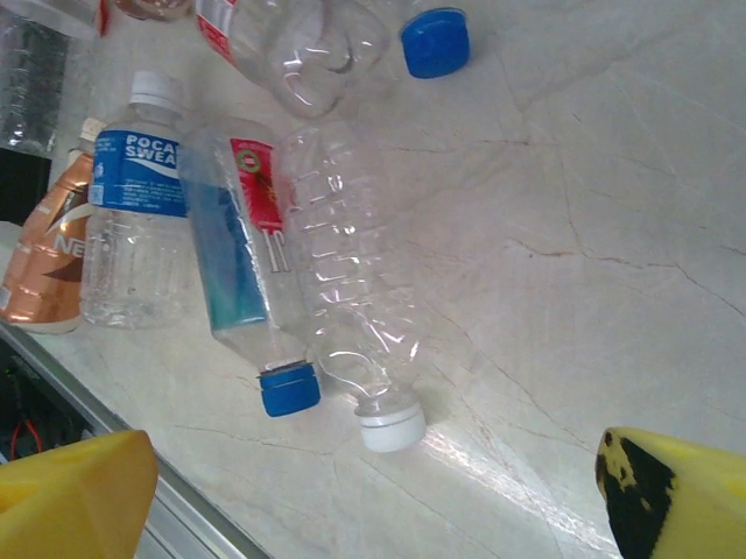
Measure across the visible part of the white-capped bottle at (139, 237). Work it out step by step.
Physical size ≈ 16.0 cm
Edge pixels: (132, 328), (152, 72)
Size in pixels = sqrt((152 - 132)^2 + (328 - 72)^2) = 257 px
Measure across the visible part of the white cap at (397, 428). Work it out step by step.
Physical size ≈ 3.1 cm
Edge pixels: (362, 437), (425, 422)
Size in pixels = sqrt((425 - 362)^2 + (437 - 422)^2) = 65 px
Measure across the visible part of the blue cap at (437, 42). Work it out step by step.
Physical size ≈ 2.9 cm
Edge pixels: (404, 49), (468, 36)
Size in pixels = sqrt((468 - 404)^2 + (49 - 36)^2) = 65 px
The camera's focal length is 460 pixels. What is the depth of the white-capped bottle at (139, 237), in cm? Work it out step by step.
Depth = focal length * physical size / size in pixels = 460 * 16.0 / 257 = 28.6 cm
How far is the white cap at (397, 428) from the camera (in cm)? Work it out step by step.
Depth = focal length * physical size / size in pixels = 460 * 3.1 / 65 = 21.9 cm
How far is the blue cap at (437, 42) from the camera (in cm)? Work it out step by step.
Depth = focal length * physical size / size in pixels = 460 * 2.9 / 65 = 20.5 cm
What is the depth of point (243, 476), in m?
0.30
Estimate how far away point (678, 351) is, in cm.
18.3
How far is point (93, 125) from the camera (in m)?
0.34
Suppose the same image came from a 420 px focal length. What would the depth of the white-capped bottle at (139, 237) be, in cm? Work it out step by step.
Depth = focal length * physical size / size in pixels = 420 * 16.0 / 257 = 26.1 cm
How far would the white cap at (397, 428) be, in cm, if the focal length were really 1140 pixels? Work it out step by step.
Depth = focal length * physical size / size in pixels = 1140 * 3.1 / 65 = 54.4 cm
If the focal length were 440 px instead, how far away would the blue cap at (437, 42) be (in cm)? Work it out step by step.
Depth = focal length * physical size / size in pixels = 440 * 2.9 / 65 = 19.6 cm
